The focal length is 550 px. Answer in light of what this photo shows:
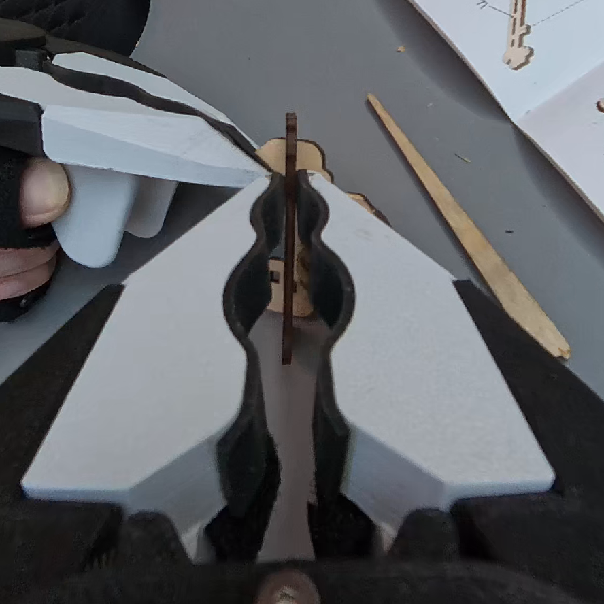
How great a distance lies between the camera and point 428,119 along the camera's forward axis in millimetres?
175

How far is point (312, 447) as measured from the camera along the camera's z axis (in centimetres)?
17.3

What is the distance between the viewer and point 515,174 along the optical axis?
0.16 metres

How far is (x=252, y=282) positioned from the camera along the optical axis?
10.3 centimetres

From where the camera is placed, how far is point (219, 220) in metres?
0.11

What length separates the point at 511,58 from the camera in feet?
0.51
